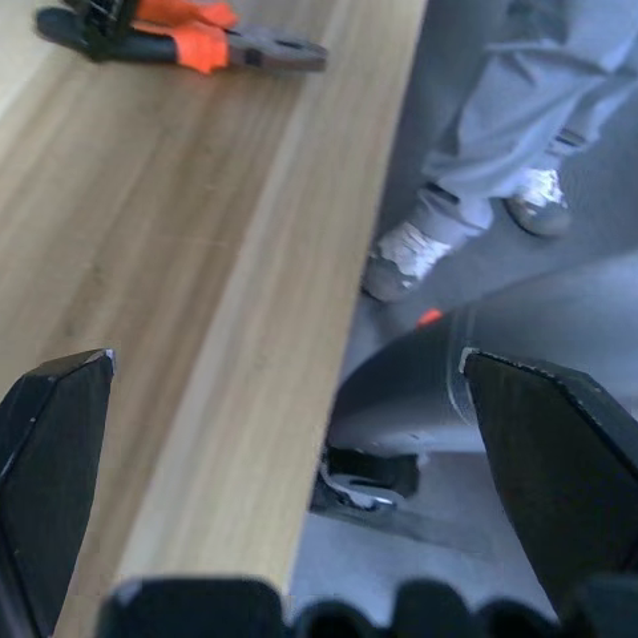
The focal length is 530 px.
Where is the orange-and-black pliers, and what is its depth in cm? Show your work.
Location: (173, 32)
Edge pixels: (37, 24), (318, 45)
Span in the image = sqrt((318 - 37)**2 + (45 - 24)**2) = 282 px
Real span ~ 15.6 cm
Distance = focal length * real span / span in the image = 530 * 15.6 / 282 = 29.3 cm
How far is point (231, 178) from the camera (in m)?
0.272
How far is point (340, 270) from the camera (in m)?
0.265
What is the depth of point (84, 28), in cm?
27.0
